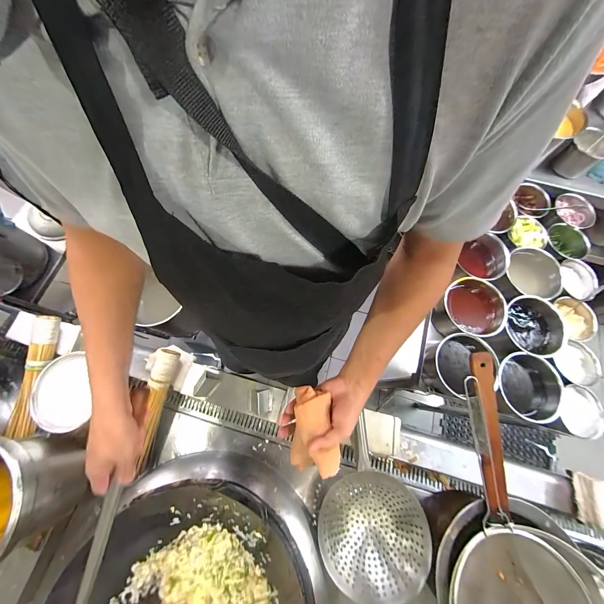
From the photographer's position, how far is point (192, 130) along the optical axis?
0.506ft

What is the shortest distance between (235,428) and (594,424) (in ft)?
2.777

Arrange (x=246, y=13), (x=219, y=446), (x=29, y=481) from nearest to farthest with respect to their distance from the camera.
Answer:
(x=246, y=13) < (x=29, y=481) < (x=219, y=446)

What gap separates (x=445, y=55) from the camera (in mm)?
137

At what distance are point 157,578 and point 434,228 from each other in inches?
29.93

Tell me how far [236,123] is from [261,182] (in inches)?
1.58

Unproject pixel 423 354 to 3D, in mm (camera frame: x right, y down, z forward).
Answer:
(327, 140, 701)

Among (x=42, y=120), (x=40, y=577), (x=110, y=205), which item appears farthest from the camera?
(x=40, y=577)

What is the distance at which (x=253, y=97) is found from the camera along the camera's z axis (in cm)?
14.0

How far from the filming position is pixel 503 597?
1.528 feet

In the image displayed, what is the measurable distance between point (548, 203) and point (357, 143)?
99.5 cm

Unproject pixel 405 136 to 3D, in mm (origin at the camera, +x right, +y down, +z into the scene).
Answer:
(63, -101, 159)

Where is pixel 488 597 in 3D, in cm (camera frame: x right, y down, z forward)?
(33.1, 52.4, 46.4)

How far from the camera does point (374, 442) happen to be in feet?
2.039

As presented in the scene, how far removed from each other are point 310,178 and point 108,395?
1.309 ft

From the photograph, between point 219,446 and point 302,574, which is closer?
point 302,574

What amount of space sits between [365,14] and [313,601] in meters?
0.798

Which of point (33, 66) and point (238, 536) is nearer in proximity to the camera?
point (33, 66)

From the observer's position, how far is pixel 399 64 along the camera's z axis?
136mm

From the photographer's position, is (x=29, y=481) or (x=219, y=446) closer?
(x=29, y=481)

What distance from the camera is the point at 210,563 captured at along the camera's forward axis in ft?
1.559

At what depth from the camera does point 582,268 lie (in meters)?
0.729

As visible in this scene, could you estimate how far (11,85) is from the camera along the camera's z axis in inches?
6.60
